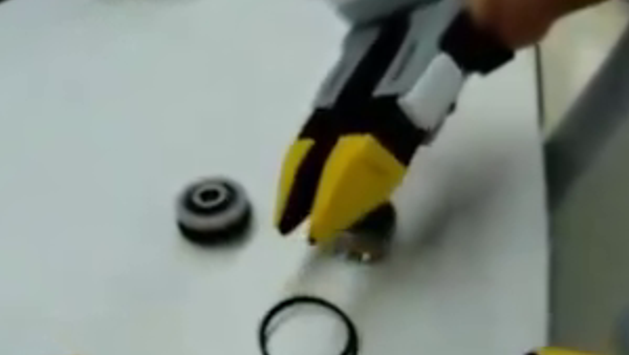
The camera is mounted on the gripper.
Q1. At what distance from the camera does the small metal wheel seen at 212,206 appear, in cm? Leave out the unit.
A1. 24.3

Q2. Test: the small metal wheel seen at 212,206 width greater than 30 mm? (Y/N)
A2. Y

